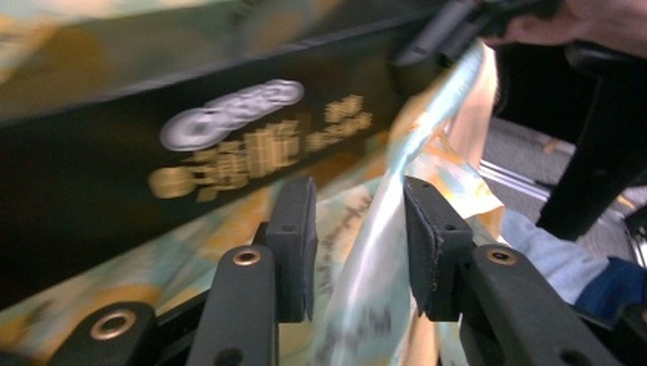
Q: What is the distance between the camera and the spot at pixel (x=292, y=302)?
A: 8.1 cm, roughly.
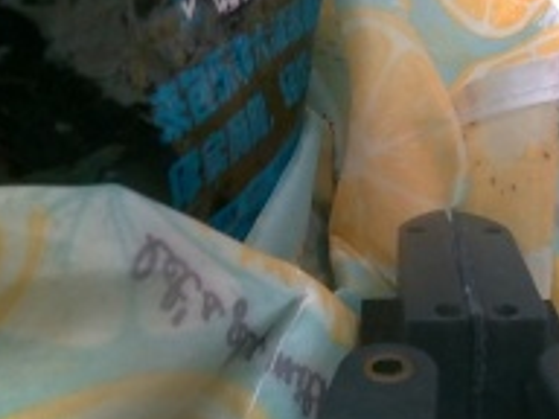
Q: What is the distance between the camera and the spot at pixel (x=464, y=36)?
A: 11.6 cm, roughly.
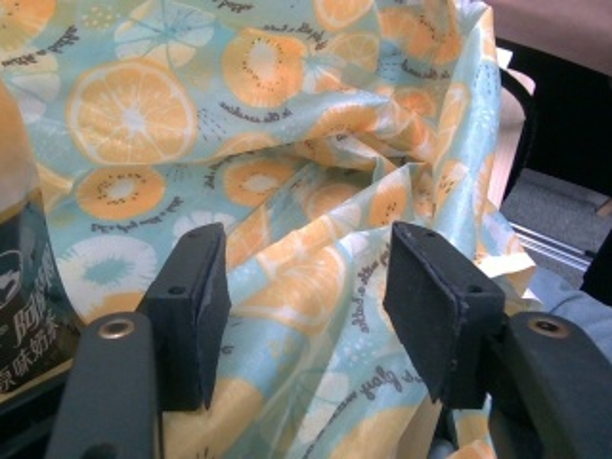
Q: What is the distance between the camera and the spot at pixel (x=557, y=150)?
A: 129.3 cm, roughly.
